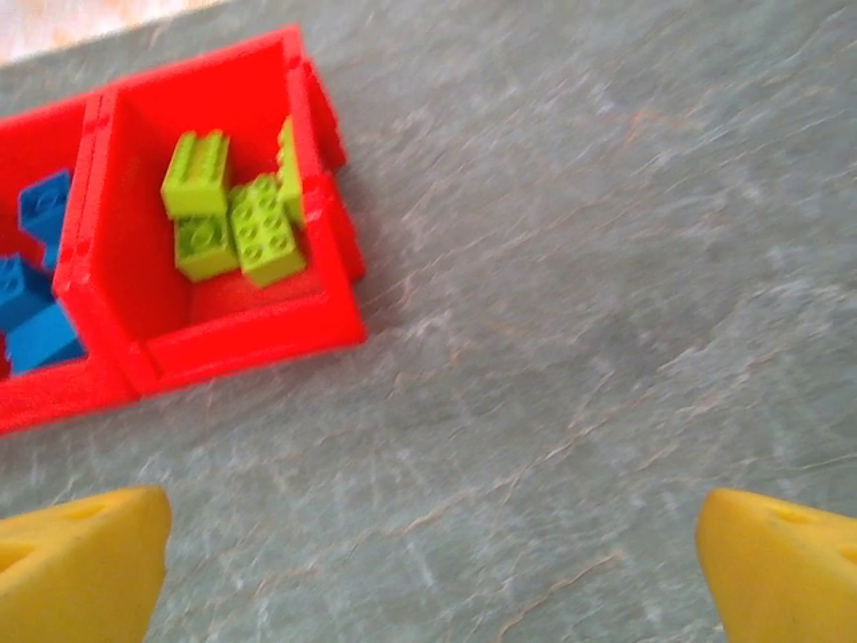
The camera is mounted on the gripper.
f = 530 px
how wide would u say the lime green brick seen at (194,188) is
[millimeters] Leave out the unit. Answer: 32
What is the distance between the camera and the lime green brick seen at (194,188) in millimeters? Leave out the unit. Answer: 291
